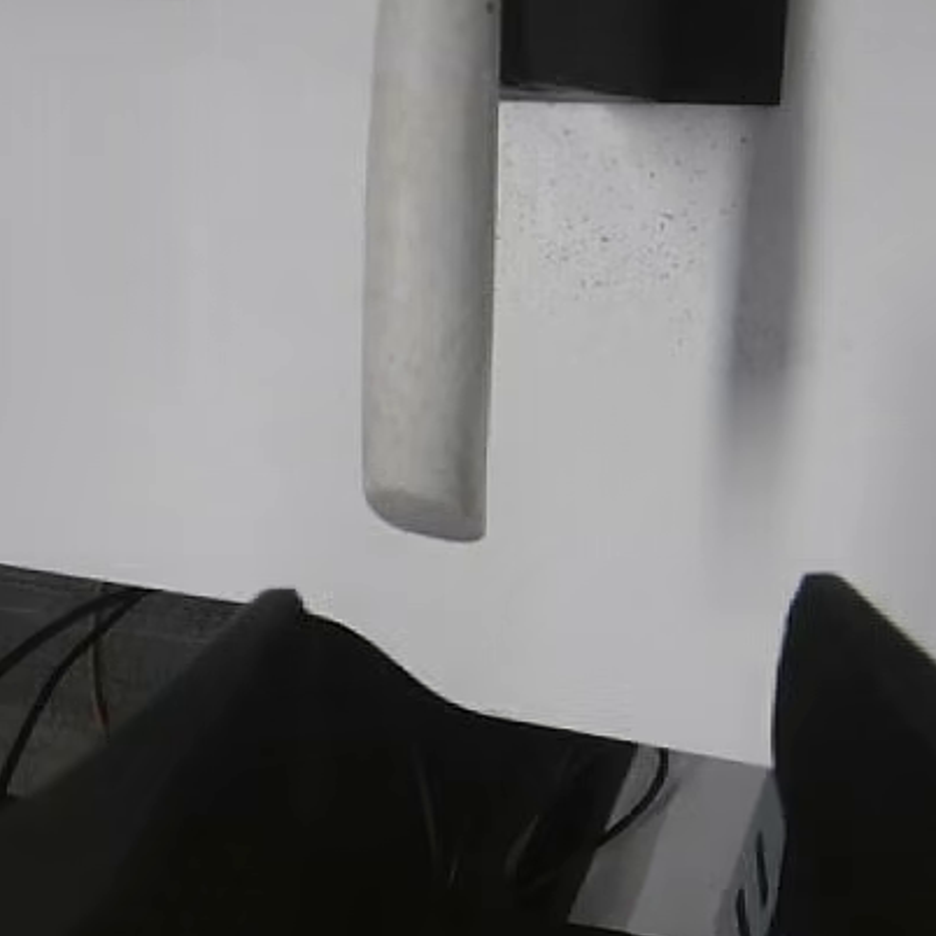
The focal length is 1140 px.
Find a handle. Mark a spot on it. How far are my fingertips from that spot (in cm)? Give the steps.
Where the fingertips would meet: at (550, 676), depth ≈ 12.1 cm
Handle: at (434, 112), depth ≈ 16.8 cm
Ahead = object depth - fingertip depth = 16.8 - 12.1 = 4.7 cm
Right of the fingertips ≈ -1.7 cm
Down from the fingertips ≈ -7.3 cm
Distance = √(ahead² + right² + down²) = √(4.7² + (-1.7)² + (-7.3)²) = 8.8 cm
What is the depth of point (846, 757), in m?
0.094
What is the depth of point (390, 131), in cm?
16.8
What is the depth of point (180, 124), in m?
0.343
